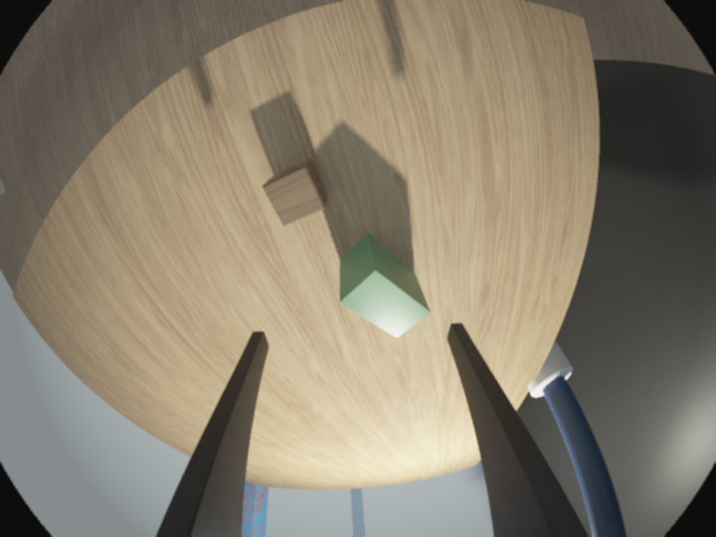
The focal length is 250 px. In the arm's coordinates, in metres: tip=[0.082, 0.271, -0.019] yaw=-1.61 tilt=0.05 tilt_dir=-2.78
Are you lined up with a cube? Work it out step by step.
Cube: pixel (296, 192)
Spot straight below the gripper: (355, 300)
Offset right in the picture ≈ -0.027 m
Offset up in the picture ≈ 0.059 m
Picture right, in the arm's axes = (cos(yaw), sin(yaw)) = (cos(-1.61), sin(-1.61)) = (-0.039, -0.999)
Picture up, in the arm's axes = (-sin(yaw), cos(yaw)) = (0.999, -0.039)
Move = offset right · picture right + offset up · picture up = -0.027 · (-0.039, -0.999) + 0.059 · (0.999, -0.039) = (0.060, 0.025) m
Goal = tip + move = (0.082, 0.271) + (0.060, 0.025) = (0.142, 0.296) m
Length of the move = √(0.060² + 0.025²) = 0.065 m
Lined up (within 0.02 m)? 0.065 ≥ 0.02, so no
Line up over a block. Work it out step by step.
Block: pixel (381, 287)
Spot straight below the gripper: (355, 300)
Offset right in the picture ≈ 0.015 m
Offset up in the picture ≈ 0.009 m
Picture right, in the arm's axes = (cos(yaw), sin(yaw)) = (cos(-1.61), sin(-1.61)) = (-0.039, -0.999)
Picture up, in the arm's axes = (-sin(yaw), cos(yaw)) = (0.999, -0.039)
Move = offset right · picture right + offset up · picture up = 0.015 · (-0.039, -0.999) + 0.009 · (0.999, -0.039) = (0.008, -0.015) m
Goal = tip + move = (0.082, 0.271) + (0.008, -0.015) = (0.090, 0.256) m
Length of the move = √(0.008² + (-0.015)²) = 0.017 m
Lined up already (within 0.02 m)? 0.017 < 0.02, so yes
